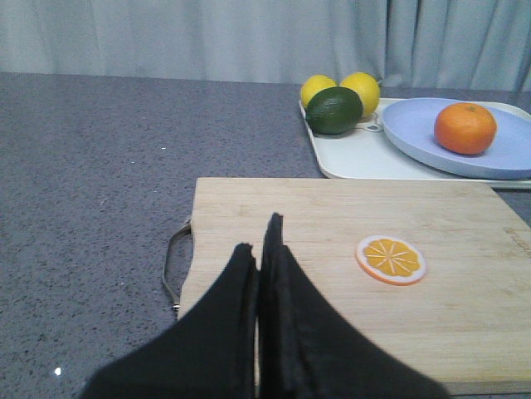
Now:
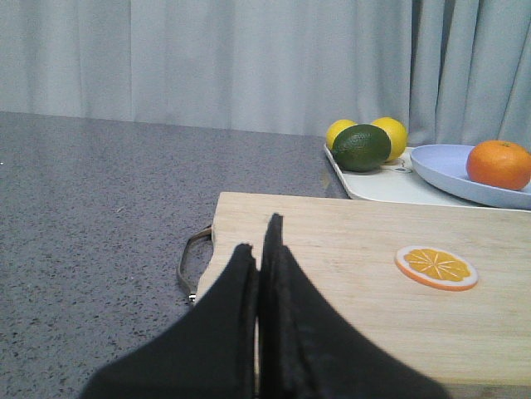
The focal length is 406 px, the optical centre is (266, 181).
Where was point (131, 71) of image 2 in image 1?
[96, 23]
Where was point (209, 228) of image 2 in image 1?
[189, 223]
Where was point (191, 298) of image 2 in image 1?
[176, 306]
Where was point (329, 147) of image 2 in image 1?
[304, 107]
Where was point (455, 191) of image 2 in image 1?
[420, 159]
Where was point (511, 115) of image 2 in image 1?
[486, 56]
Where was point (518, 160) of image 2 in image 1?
[480, 126]
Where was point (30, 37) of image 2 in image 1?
out of view
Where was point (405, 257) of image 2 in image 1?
[364, 250]
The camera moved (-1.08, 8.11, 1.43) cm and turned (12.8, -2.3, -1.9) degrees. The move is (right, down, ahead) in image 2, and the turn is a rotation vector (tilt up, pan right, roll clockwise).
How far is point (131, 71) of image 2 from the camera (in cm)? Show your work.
In image 1: (96, 23)
Lens distortion: small
Without the rotation = (96, 23) rotated by (-12.8, 2.3, 1.9) degrees = (128, 117)
Shift in y = 117 - 71 = 46 px
Pixels from centre = 117 - 181 = -64 px
Depth = (focal length × move down - pixels from centre × move ahead) / shift = (406 × 8.11 - (-64) × 1.43) / 46 = (3292.66 - (-91.52)) / 46 = 3384.18 / 46 = 73.6 cm
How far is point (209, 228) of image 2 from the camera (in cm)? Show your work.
In image 1: (189, 223)
Lens distortion: small
Without the rotation = (189, 223) rotated by (-12.8, 2.3, 1.9) degrees = (200, 315)
Shift in y = 315 - 228 = 87 px
Pixels from centre = 315 - 181 = 134 px
Depth = (focal length × move down - pixels from centre × move ahead) / shift = (406 × 8.11 - 134 × 1.43) / 87 = (3292.66 - 191.62) / 87 = 3101.04 / 87 = 35.6 cm
